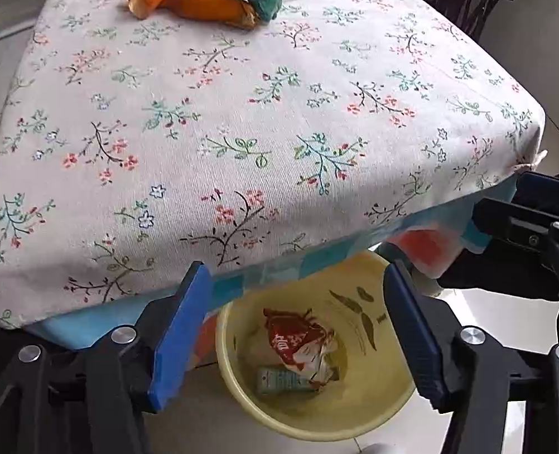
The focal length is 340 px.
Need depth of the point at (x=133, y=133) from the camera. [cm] 21.0 cm
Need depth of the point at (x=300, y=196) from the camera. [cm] 20.4 cm
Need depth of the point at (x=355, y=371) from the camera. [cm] 47.5 cm
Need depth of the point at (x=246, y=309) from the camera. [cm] 43.5 cm
